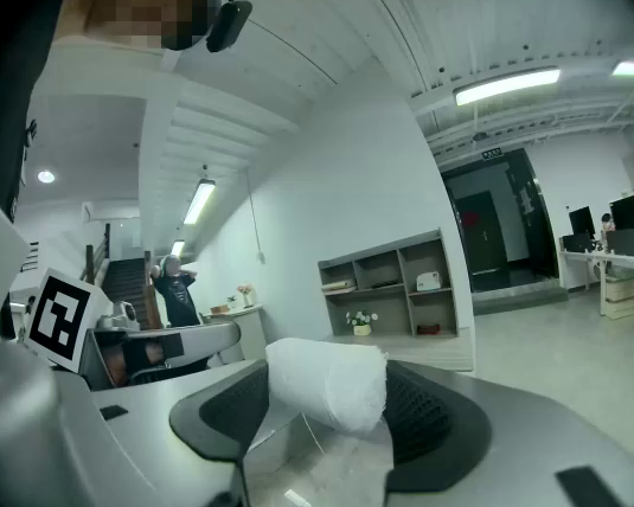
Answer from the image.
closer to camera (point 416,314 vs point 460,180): Point 416,314.
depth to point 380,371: 8.5 cm.
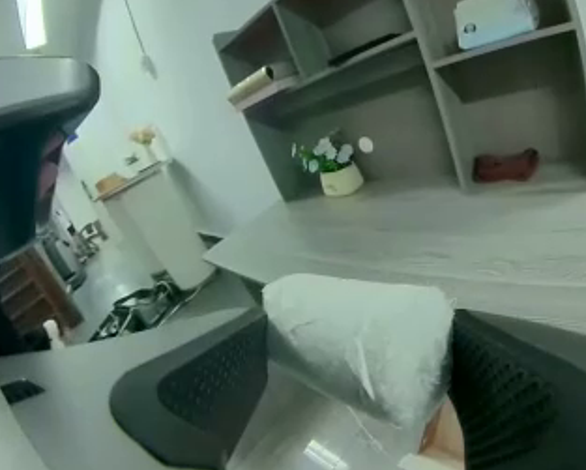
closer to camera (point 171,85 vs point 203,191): Point 171,85.
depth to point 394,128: 63.8 cm.
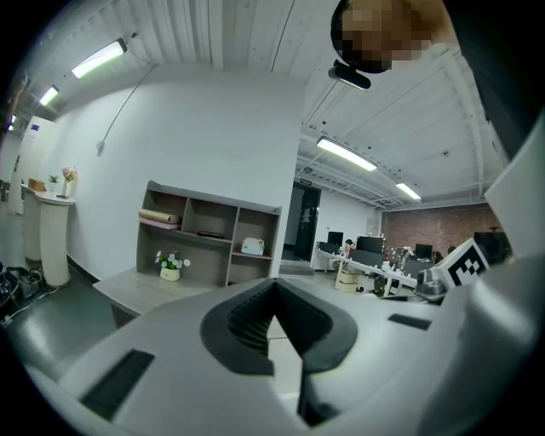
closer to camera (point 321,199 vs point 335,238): Point 335,238.
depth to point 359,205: 449.9 cm.
